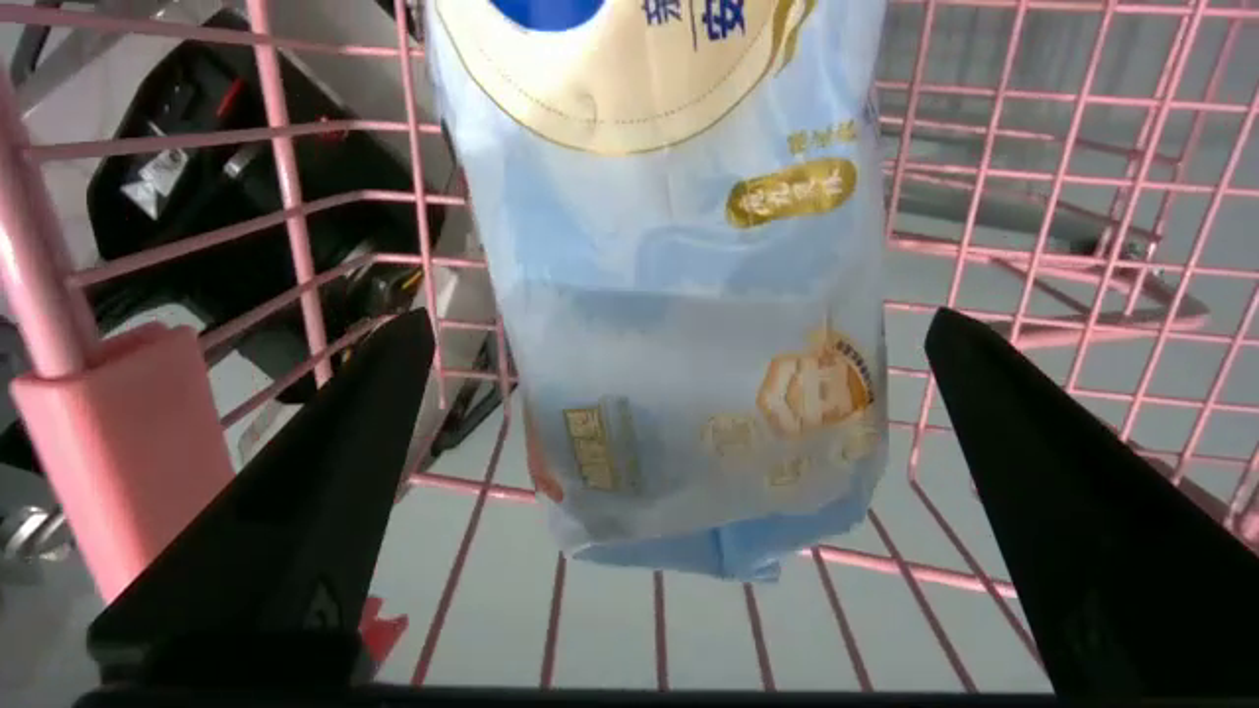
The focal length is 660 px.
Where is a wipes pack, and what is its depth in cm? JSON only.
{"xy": [669, 337], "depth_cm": 10.9}
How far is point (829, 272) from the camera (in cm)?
10.4
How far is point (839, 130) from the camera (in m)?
0.097
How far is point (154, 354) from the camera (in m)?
0.131
